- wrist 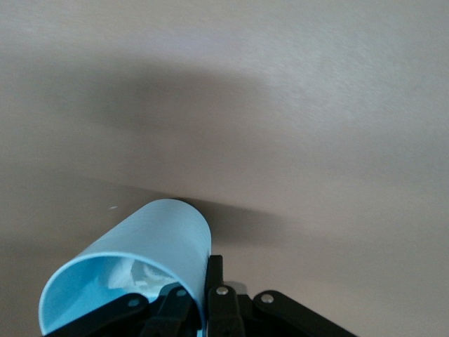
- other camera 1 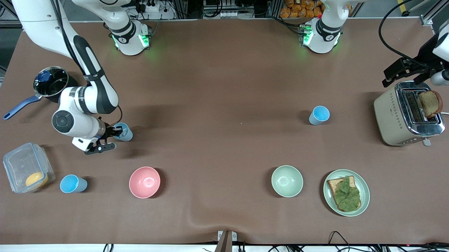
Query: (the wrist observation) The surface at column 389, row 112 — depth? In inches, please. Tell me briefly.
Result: Roughly 6.6in.
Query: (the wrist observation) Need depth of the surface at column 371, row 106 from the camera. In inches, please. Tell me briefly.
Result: About 6.5in.
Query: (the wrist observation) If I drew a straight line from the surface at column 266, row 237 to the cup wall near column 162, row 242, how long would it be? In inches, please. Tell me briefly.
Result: 3.6in or so.
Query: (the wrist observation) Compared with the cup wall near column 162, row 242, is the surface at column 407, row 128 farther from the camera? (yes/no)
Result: yes
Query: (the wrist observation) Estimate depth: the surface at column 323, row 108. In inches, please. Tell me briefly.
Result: Maybe 6.6in.
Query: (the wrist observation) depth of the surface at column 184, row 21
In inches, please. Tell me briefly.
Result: It's about 6.1in away.
